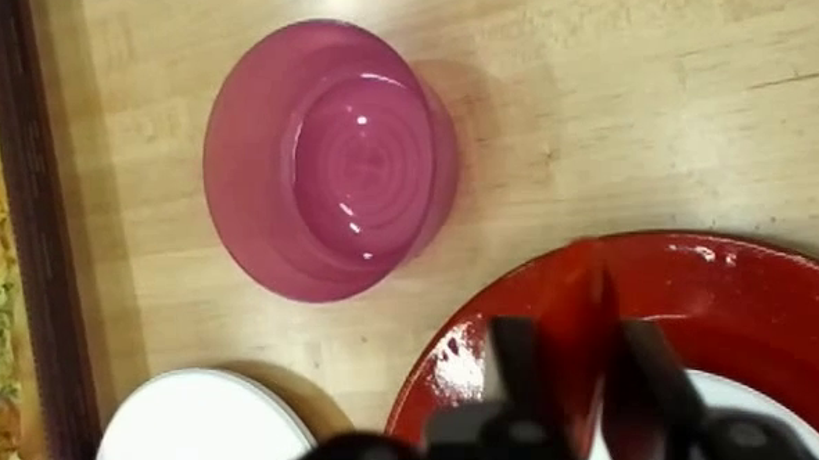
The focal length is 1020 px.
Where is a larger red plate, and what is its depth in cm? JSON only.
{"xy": [769, 320], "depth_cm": 36.8}
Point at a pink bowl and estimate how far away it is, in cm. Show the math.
Pixel: (333, 151)
Edges: (240, 60), (402, 262)
Apparent span = sqrt((402 - 240)**2 + (262 - 60)**2) = 259 px
Actual span ~ 11.3 cm
Depth = focal length * actual span / apparent span = 1020 * 11.3 / 259 = 44.5 cm
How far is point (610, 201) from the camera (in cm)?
41.2
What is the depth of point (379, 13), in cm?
46.1
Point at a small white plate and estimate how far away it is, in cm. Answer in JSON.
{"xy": [204, 435], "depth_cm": 51.7}
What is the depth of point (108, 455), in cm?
54.4
